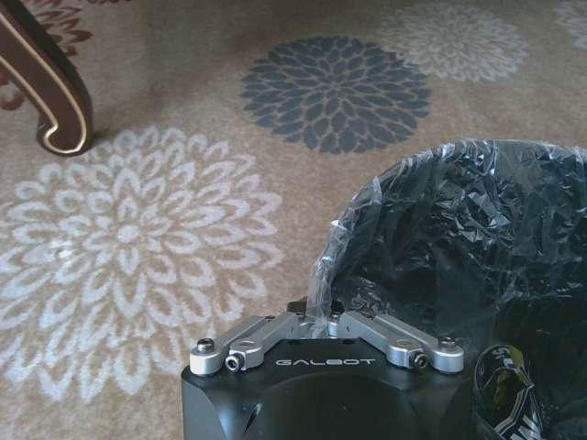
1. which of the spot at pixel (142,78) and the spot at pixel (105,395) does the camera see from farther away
spot at pixel (142,78)
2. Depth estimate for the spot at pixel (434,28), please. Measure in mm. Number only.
847
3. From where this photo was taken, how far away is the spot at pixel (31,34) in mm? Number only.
461
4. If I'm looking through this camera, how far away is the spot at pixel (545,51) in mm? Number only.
798
